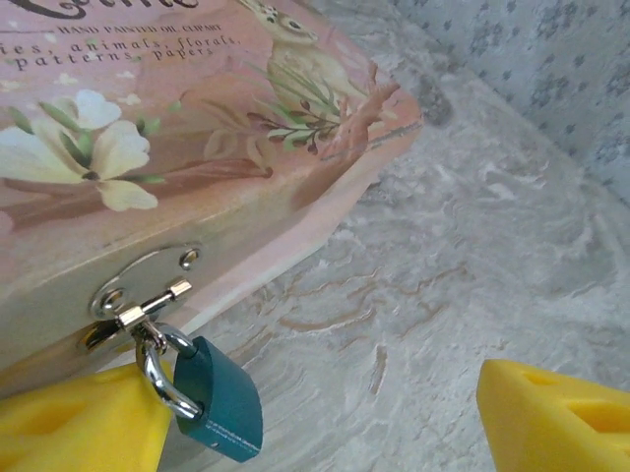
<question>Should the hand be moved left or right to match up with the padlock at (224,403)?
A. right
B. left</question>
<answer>B</answer>
